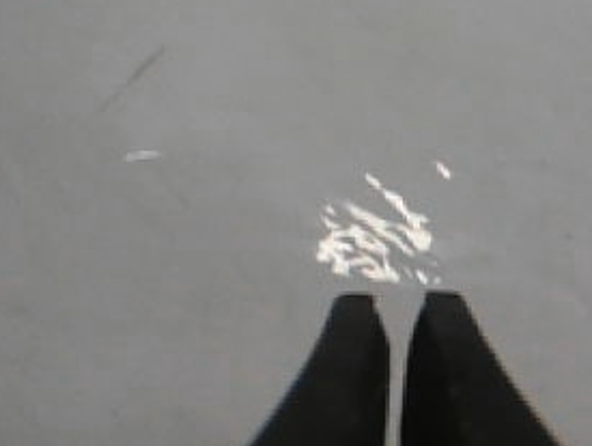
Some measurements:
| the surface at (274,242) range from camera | 22 cm |
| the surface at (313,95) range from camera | 22 cm |
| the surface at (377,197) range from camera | 22 cm |
